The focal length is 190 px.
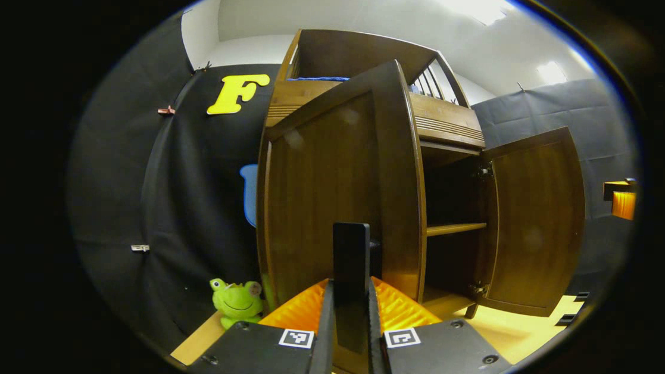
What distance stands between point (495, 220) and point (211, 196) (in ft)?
3.260

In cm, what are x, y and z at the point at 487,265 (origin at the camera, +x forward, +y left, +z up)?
(35.4, -42.4, -24.4)

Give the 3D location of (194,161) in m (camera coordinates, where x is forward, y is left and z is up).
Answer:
(0.683, 0.615, 0.134)

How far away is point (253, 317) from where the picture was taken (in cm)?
34.2

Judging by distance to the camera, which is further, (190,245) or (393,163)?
(190,245)

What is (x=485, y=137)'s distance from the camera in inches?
40.01

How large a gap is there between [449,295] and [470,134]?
1.910ft

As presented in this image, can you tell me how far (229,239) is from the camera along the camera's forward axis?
2.256 ft

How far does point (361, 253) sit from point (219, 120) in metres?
0.940

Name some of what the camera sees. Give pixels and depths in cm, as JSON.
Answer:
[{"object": "shoe cabinet", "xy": [444, 125], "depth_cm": 40.3}, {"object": "inner shelf", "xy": [456, 228], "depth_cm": 37.5}, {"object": "dark upright handle", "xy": [350, 275], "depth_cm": 11.4}, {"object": "green frog toy", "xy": [236, 302], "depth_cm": 34.4}]

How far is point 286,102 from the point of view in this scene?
367mm

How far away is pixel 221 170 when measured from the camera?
719 millimetres

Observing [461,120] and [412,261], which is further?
[461,120]

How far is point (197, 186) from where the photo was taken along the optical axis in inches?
26.53

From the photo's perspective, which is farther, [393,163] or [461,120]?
[461,120]

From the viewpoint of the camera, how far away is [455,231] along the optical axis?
1.226ft

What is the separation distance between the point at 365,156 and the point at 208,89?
3.548 feet

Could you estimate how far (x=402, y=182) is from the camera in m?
0.148
